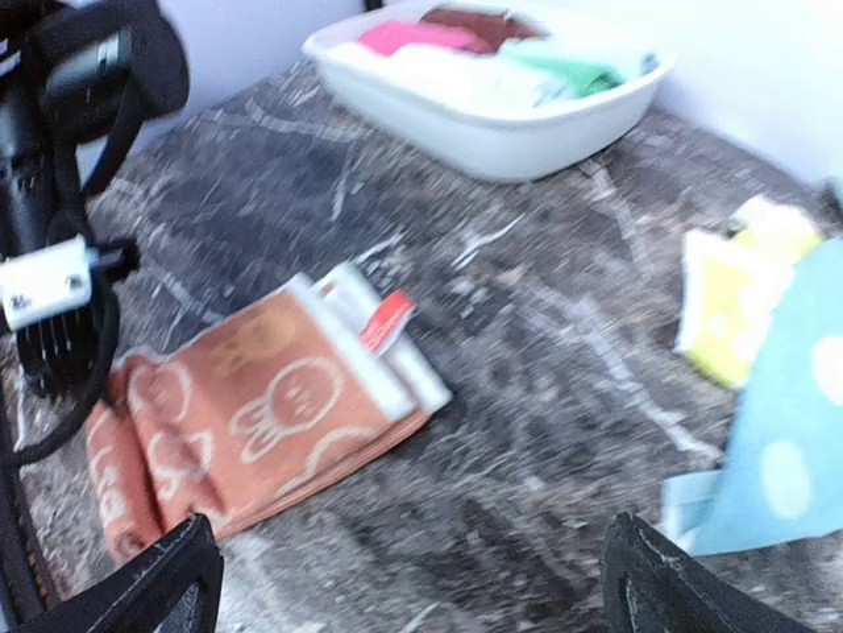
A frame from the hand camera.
Question: Of the red tag and the white tub located at 516,148, which would the gripper's fingertips have to travel farther to reach?
Answer: The white tub.

Question: What camera-frame translation would place the red tag located at 387,323 exactly where the towel located at 232,427 is (left/right, up/down, forward/back)?
Answer: Left: 8.5 centimetres, down: 5.7 centimetres and back: 1.4 centimetres.

